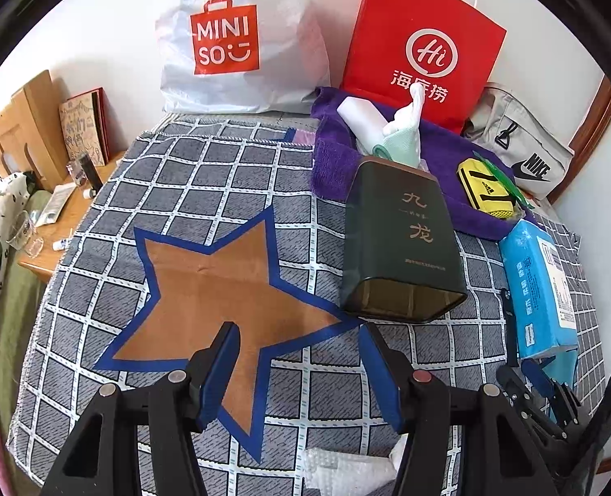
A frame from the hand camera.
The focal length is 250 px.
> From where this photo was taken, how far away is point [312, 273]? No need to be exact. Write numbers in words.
Nineteen centimetres
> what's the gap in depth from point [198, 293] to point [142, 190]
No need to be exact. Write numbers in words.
Five centimetres
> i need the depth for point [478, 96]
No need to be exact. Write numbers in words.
Twenty-nine centimetres
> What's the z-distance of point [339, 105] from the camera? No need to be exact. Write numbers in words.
Twenty-nine centimetres
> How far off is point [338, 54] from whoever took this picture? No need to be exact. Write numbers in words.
Thirty-one centimetres
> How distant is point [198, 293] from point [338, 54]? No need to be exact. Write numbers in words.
Thirty-nine centimetres
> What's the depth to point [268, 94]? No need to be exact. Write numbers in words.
Twenty-eight centimetres
